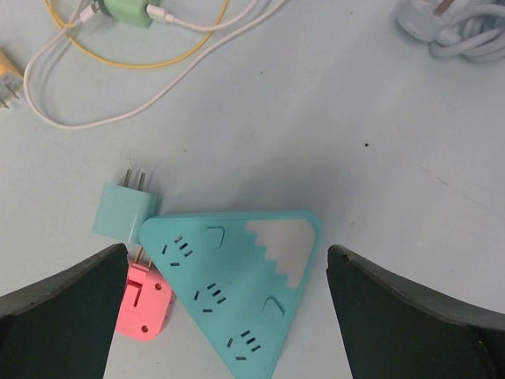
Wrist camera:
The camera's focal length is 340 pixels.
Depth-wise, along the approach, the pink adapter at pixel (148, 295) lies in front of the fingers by 4.0 centimetres.
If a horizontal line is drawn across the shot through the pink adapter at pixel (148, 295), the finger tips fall above it.
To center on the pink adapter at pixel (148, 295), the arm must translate left.
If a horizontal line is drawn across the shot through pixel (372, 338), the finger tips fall above it.
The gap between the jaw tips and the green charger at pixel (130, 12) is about 23.8 centimetres.
